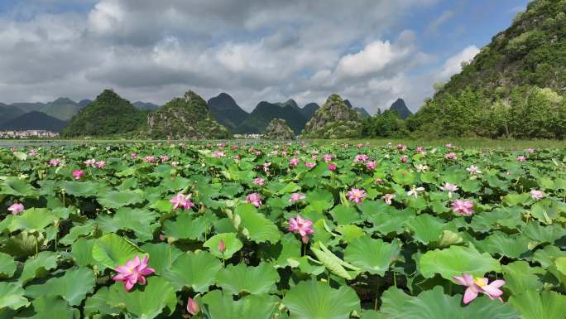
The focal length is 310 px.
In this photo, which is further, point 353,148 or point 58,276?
point 353,148

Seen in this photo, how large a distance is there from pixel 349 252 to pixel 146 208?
1.85 meters

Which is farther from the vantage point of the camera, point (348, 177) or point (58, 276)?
point (348, 177)

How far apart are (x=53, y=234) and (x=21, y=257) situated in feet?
0.70

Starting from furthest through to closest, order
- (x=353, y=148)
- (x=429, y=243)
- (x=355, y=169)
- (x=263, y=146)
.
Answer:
(x=263, y=146) → (x=353, y=148) → (x=355, y=169) → (x=429, y=243)

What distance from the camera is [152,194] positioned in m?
3.06

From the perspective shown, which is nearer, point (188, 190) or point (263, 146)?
point (188, 190)

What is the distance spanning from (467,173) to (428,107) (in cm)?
4990

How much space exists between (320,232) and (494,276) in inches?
40.1

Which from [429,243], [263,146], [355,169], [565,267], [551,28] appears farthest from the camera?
[551,28]

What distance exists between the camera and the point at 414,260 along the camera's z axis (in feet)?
5.43

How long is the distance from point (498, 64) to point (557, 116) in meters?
43.4

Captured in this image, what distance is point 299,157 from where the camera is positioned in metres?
7.92

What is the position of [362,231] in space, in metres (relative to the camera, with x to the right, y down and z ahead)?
(0.50, 0.46, 1.99)

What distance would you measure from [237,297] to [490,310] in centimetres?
103

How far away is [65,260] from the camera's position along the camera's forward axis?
1765 millimetres

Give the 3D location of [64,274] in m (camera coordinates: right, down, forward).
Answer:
(-1.05, 0.56, 1.52)

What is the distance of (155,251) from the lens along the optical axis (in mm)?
1635

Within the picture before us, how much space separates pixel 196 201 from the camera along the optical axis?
2.91 m

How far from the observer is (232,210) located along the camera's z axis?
236 cm

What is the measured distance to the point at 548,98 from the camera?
113ft

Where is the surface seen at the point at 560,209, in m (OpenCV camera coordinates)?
(2.33, 0.42, 2.64)

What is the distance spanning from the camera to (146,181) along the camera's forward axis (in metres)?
4.29
